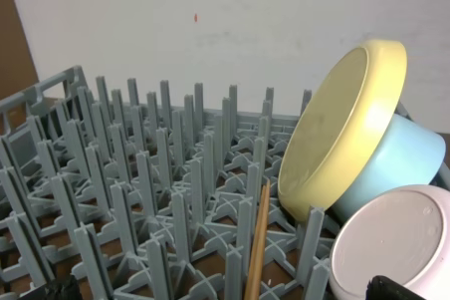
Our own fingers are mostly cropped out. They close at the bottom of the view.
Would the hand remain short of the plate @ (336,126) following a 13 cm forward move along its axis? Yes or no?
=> Yes
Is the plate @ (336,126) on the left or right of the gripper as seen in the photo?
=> Right
